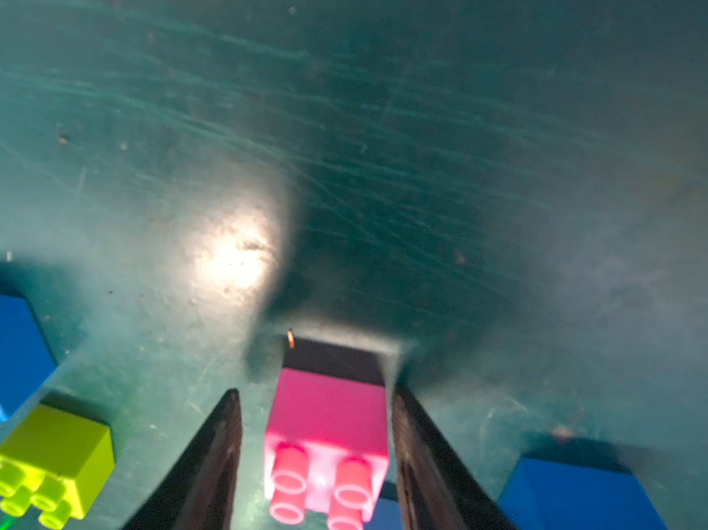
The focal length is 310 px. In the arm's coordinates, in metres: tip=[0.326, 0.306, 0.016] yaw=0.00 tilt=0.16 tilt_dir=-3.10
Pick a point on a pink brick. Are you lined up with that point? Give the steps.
Pink brick: at (325, 420)
Going straight down, the gripper lands at: (324, 425)
Offset right in the image ≈ 0.001 m
Offset up in the image ≈ 0.013 m
Image right, in the arm's axes = (cos(yaw), sin(yaw)) = (cos(0.00), sin(0.00)) = (1.000, 0.000)
Image up, in the arm's axes = (-sin(yaw), cos(yaw)) = (0.000, 1.000)
Move = offset right · image right + offset up · image up = 0.001 · (1.000, 0.000) + 0.013 · (0.000, 1.000) = (0.001, 0.013) m
Target = tip + move = (0.326, 0.306) + (0.001, 0.013) = (0.327, 0.319) m
Distance to move = √(0.001² + 0.013²) = 0.013 m
Lined up (within 0.02 m)? 0.013 < 0.02, so yes
